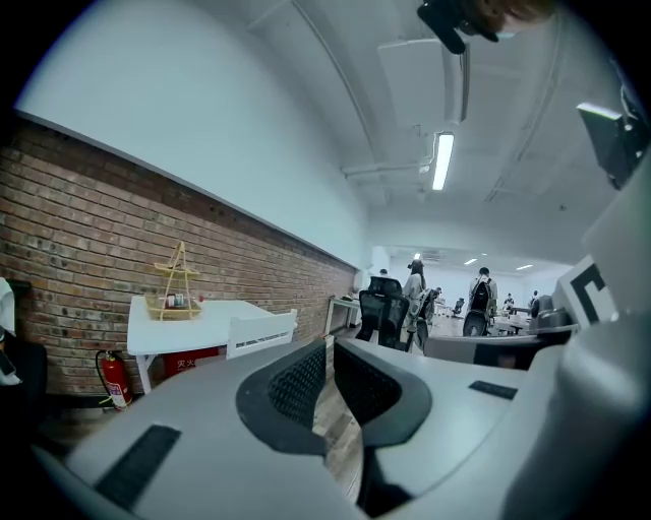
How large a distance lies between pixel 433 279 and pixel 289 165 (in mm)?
6309

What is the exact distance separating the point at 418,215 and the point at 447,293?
3984 millimetres

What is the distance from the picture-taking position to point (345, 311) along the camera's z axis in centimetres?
322.6

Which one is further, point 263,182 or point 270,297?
point 270,297

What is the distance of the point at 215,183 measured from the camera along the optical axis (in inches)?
30.29

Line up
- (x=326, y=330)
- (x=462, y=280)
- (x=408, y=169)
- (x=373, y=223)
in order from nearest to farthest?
(x=408, y=169) → (x=326, y=330) → (x=373, y=223) → (x=462, y=280)

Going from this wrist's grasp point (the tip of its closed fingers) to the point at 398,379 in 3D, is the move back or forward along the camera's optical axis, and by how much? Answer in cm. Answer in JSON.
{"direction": "back", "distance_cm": 5.4}

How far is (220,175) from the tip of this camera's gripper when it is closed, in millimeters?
1144

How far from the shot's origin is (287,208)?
1350 millimetres

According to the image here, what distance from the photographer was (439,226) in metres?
2.797

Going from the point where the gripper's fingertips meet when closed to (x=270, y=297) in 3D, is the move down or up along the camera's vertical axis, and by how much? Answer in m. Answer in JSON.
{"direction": "down", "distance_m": 0.277}

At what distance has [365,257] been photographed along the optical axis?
138.00 inches

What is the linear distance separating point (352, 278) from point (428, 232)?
196.4 centimetres

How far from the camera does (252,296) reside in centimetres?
125.5

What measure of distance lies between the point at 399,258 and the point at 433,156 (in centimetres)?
492.2

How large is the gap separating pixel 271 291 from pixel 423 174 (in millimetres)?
2919

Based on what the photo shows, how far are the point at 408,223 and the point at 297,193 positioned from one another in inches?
106.49

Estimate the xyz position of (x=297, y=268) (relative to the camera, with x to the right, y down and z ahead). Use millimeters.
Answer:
(-343, 63, 1762)

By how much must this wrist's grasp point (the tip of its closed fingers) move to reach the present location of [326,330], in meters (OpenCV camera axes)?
(-0.028, 1.086, 2.364)

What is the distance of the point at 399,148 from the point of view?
1.949 meters

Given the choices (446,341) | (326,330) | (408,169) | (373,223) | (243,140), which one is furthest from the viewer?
(373,223)

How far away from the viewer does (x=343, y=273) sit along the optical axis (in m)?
2.936

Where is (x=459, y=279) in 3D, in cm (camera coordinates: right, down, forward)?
(514.2, 64.6, 490.9)

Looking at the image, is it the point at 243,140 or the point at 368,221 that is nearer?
the point at 243,140

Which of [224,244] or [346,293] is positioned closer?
[224,244]

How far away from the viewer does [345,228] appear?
2502 millimetres

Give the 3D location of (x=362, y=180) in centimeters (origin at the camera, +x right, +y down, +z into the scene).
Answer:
(69.0, -162.3, 274.7)
